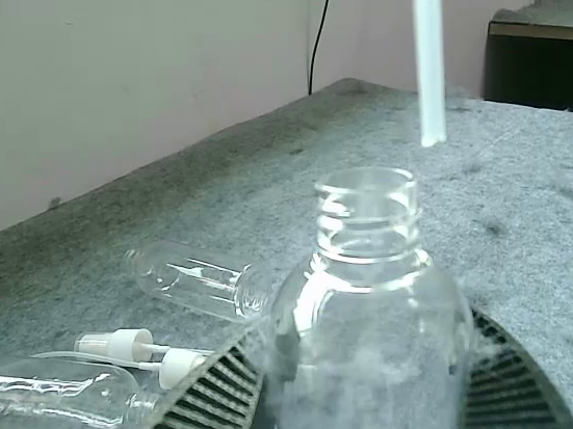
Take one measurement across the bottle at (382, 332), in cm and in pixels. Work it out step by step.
Actual span ≈ 4.8 cm
Edge pixels: (271, 332), (473, 332)
Span in the image = 473 - 271 = 202 px
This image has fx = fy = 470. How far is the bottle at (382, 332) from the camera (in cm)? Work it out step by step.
Depth = focal length * actual span / span in the image = 470 * 4.8 / 202 = 11.2 cm
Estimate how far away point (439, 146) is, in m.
0.540
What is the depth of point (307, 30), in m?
0.662
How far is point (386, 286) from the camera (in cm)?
11.0
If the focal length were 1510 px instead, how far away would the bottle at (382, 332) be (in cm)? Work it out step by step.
Depth = focal length * actual span / span in the image = 1510 * 4.8 / 202 = 35.9 cm
